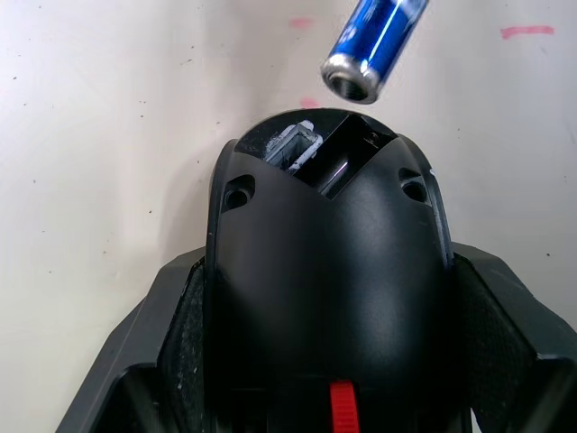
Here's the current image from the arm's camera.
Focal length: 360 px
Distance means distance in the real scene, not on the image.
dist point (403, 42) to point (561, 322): 6.1 centimeters
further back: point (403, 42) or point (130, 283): Point (130, 283)
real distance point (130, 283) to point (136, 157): 4.0 centimeters
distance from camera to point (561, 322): 6.0 centimeters
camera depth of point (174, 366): 6.0 centimeters
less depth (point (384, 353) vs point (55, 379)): Point (384, 353)
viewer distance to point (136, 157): 11.3 centimeters
